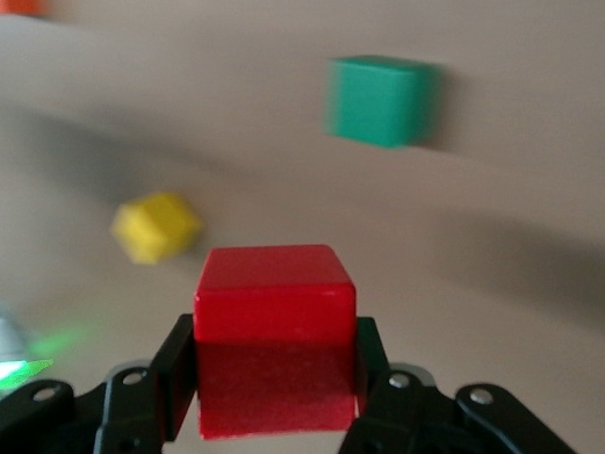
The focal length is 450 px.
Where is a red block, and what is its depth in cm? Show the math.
Location: (275, 308)
Opposite edges: (197, 344), (355, 337)
Apparent size = sqrt((355 - 197)**2 + (344 - 337)**2) = 158 px
Physical size ~ 4.8 cm
Depth = focal length * physical size / apparent size = 450 * 4.8 / 158 = 13.7 cm
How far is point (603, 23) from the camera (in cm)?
23.4
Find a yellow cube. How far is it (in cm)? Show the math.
Location: (157, 227)
Opposite edges: (144, 198), (169, 256)
Apparent size = sqrt((169 - 144)**2 + (256 - 198)**2) = 63 px
Physical size ~ 6.5 cm
Depth = focal length * physical size / apparent size = 450 * 6.5 / 63 = 46.4 cm
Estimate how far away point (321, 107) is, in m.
0.34
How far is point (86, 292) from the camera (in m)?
0.64
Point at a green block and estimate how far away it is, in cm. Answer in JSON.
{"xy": [383, 99], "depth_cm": 25.9}
